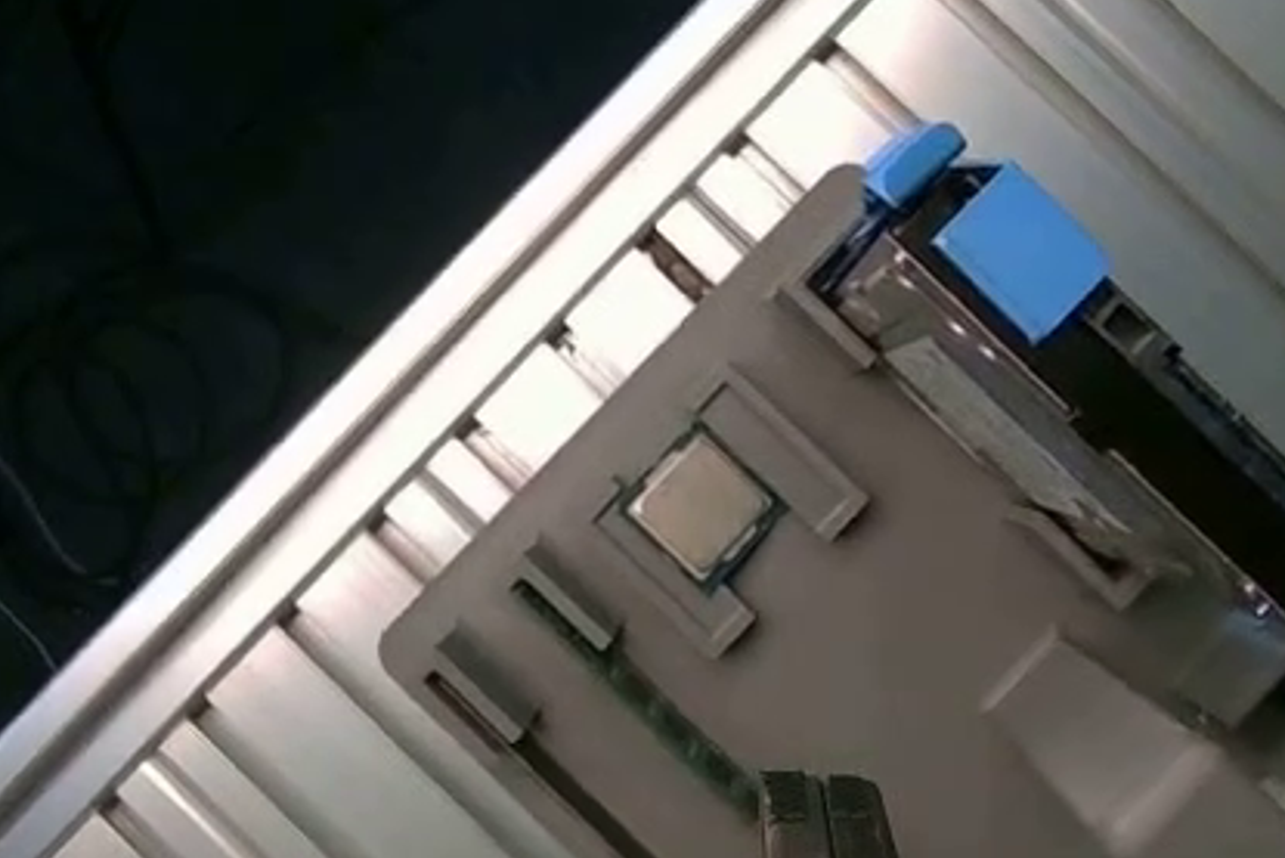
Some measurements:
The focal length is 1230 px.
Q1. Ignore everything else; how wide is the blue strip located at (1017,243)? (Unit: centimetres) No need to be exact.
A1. 3 cm.

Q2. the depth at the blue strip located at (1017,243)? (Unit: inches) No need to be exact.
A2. 8 in.

